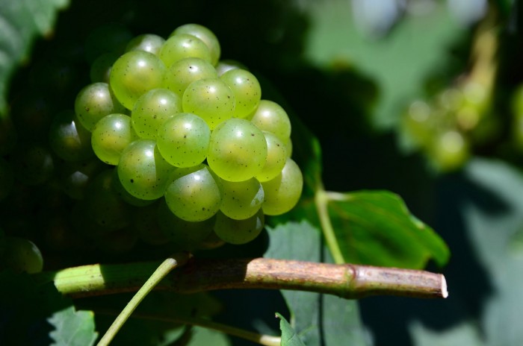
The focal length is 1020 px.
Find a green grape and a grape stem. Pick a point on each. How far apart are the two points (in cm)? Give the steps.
Green grape: at (237, 150), depth ≈ 22.4 cm
Grape stem: at (252, 279), depth ≈ 24.1 cm
Offset in the image plane ≈ 3.0 cm
Depth offset = 24.1 - 22.4 = 1.7 cm
Distance = √(offset in the image plane² + depth offset²) = √(3.0² + 1.7²) = 3.4 cm
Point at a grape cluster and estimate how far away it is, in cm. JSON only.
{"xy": [181, 142], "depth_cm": 22.3}
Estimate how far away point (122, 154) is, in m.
0.232
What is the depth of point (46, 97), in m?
0.251
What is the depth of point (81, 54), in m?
0.260
